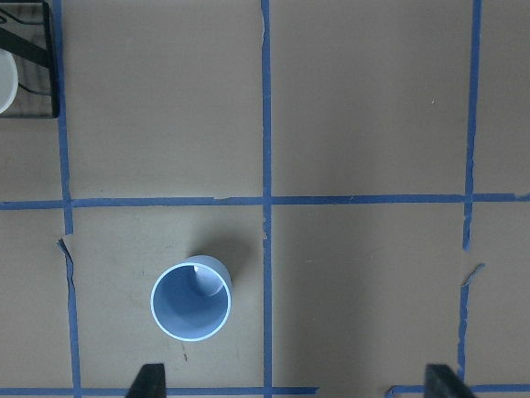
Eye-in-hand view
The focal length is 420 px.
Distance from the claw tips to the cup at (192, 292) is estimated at 37 centimeters.
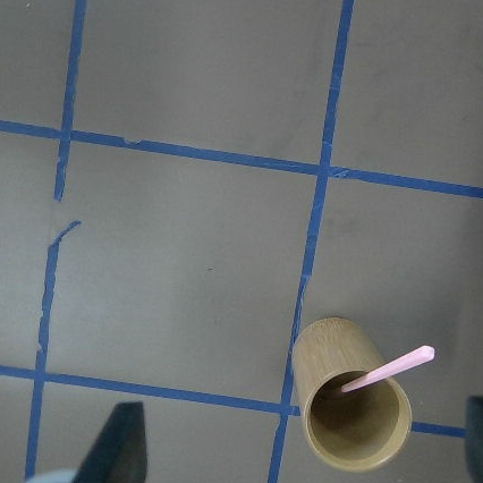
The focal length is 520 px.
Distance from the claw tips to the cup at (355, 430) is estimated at 31 centimeters.
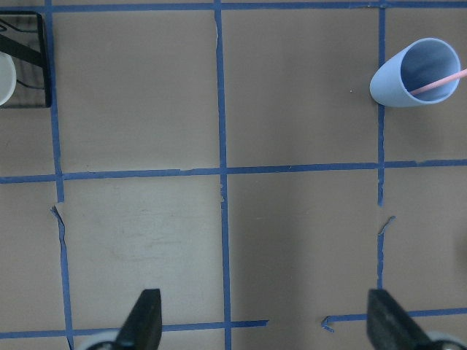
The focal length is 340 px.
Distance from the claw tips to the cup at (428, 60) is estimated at 42 centimeters.
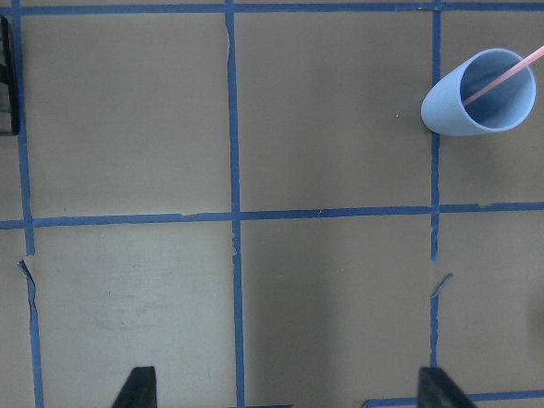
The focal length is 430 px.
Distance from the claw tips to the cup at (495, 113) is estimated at 42 centimeters.
